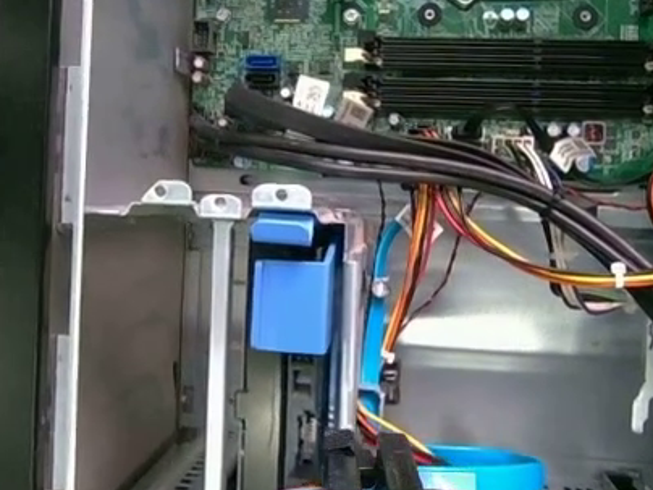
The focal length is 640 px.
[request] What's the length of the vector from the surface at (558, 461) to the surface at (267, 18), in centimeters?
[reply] approx. 27.1 cm
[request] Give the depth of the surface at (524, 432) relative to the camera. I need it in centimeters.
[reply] approx. 33.4 cm
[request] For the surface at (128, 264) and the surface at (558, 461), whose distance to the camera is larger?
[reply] the surface at (558, 461)
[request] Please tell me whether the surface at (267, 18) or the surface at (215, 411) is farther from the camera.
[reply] the surface at (267, 18)
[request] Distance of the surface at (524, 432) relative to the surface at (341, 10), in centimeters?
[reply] approx. 23.5 cm
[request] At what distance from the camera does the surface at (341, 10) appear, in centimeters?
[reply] approx. 31.6 cm
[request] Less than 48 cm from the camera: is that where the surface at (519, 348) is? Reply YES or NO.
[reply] YES
